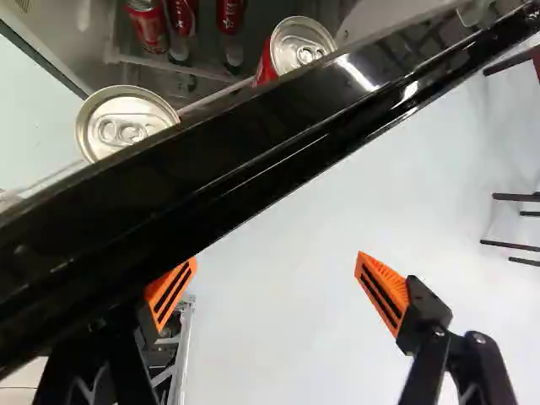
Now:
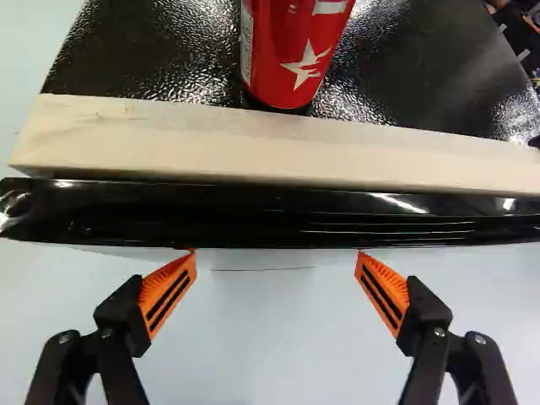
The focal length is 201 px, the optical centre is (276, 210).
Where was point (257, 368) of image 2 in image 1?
[199, 257]
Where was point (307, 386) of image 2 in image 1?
[246, 273]
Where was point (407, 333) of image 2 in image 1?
on the gripper
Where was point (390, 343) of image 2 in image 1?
[326, 246]
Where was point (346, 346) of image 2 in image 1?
[286, 244]
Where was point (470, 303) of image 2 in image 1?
[404, 221]
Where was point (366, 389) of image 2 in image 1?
[298, 278]
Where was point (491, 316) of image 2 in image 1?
[418, 234]
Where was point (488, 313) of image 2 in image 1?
[416, 231]
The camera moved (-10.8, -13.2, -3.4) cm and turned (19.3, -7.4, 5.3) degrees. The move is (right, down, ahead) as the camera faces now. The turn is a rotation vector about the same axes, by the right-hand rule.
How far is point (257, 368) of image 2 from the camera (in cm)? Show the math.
Same point in image 1: (199, 257)
Lens distortion: small
With the camera's turn undone = (199, 257) rotated by (-19.3, 7.4, -5.3) degrees = (227, 341)
Shift in x = 227 - 257 = -30 px
Pixels from centre = 227 - 276 = -49 px
Depth = (focal length * move right - pixels from centre * move ahead) / shift = (201 * (-10.8) - (-49) * (-3.4)) / (-30) = (-2170.8 - 166.6) / (-30) = -2337.4 / (-30) = 77.9 cm
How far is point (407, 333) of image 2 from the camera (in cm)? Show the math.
Same point in image 1: it moves with the camera, so can't triangulate
Estimated depth ~ 11.1 cm
